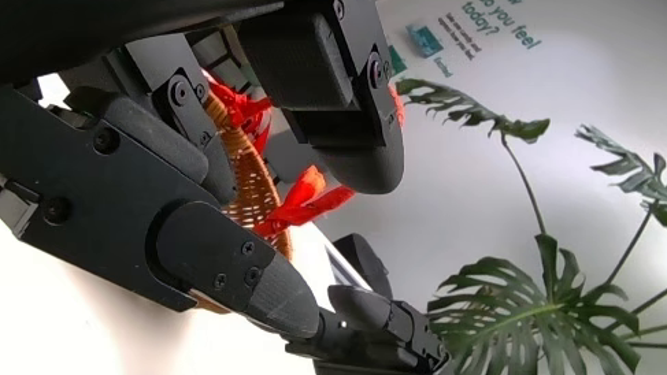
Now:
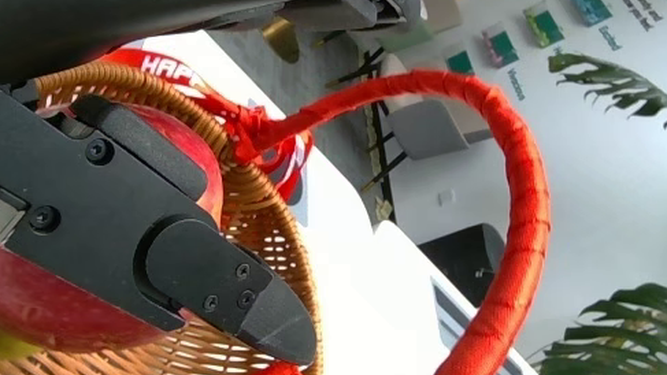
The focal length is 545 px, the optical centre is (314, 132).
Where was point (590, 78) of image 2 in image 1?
[429, 98]
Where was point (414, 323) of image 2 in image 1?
[318, 274]
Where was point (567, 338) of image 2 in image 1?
[430, 309]
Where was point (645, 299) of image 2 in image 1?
[484, 269]
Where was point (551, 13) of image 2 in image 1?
[395, 47]
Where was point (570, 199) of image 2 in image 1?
[423, 205]
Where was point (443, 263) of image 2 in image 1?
hidden
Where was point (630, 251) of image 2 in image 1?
[473, 243]
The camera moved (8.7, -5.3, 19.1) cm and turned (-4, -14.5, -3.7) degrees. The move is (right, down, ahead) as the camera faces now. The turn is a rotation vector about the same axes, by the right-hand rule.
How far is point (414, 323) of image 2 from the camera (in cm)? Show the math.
Same point in image 1: (318, 274)
Lens distortion: small
With the camera's turn undone = (318, 274) rotated by (4, 14.5, 3.7) degrees = (450, 242)
Shift in y = 242 - 323 = -81 px
Pixels from centre = 242 - 132 = 110 px
Depth = (focal length * move down - pixels from centre * move ahead) / shift = (545 * (-5.3) - 110 * 19.1) / (-81) = (-2888.5 - 2101) / (-81) = -4989.5 / (-81) = 61.6 cm
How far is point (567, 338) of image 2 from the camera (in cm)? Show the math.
Same point in image 1: (430, 309)
Lens distortion: small
With the camera's turn undone = (430, 309) rotated by (4, 14.5, 3.7) degrees = (570, 293)
Shift in y = 293 - 338 = -45 px
Pixels from centre = 293 - 132 = 161 px
Depth = (focal length * move down - pixels from centre * move ahead) / shift = (545 * (-5.3) - 161 * 19.1) / (-45) = (-2888.5 - 3075.1) / (-45) = -5963.6 / (-45) = 132.5 cm
